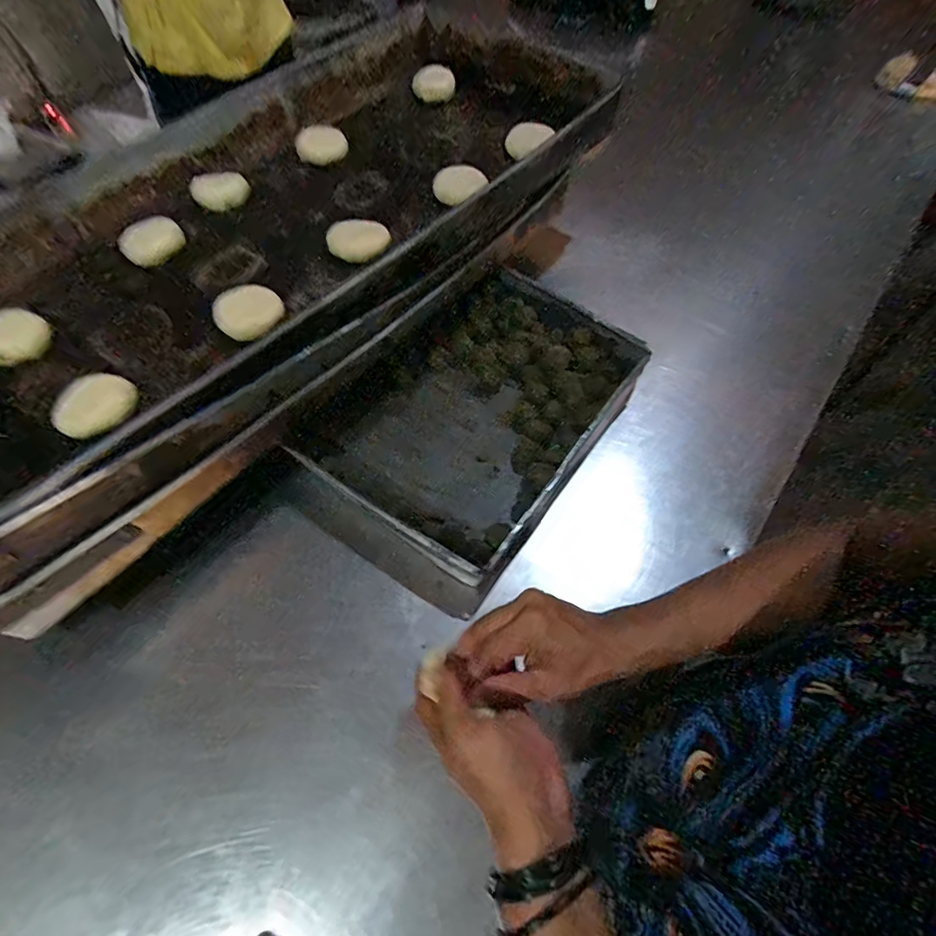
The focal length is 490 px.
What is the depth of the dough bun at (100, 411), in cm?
46.6
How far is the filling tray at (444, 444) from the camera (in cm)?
59.1
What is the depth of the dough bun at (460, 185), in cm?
60.7
